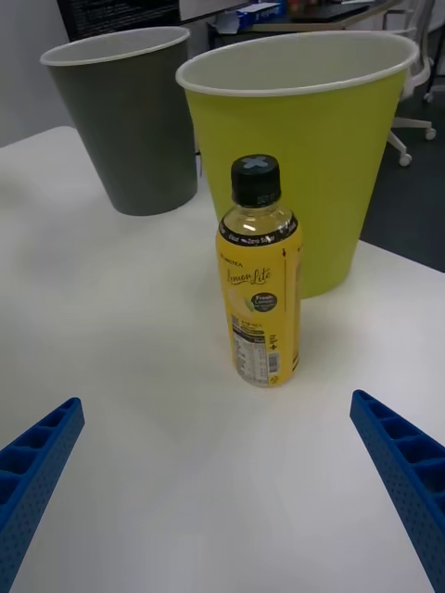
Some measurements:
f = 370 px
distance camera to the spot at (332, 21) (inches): 65.0
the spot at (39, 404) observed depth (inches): 14.2
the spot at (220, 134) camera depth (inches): 12.1
